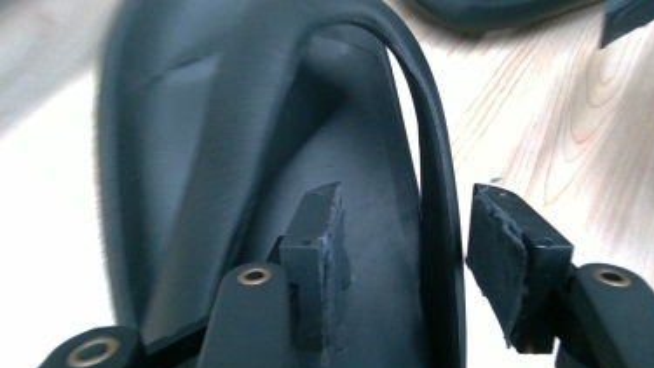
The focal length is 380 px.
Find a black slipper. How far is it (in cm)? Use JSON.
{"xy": [238, 145], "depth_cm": 9.6}
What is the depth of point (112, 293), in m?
0.121
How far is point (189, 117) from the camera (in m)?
0.147
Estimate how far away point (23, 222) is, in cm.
12.9
